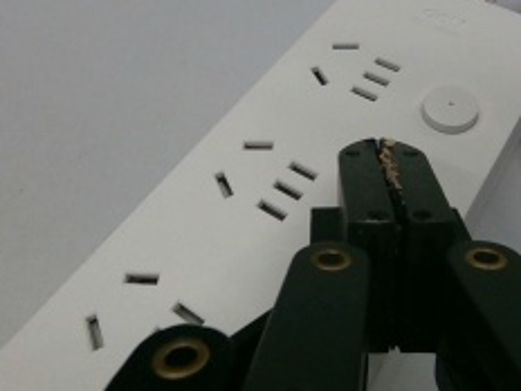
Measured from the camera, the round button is 4.9 in away.
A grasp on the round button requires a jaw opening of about 0.6 in.
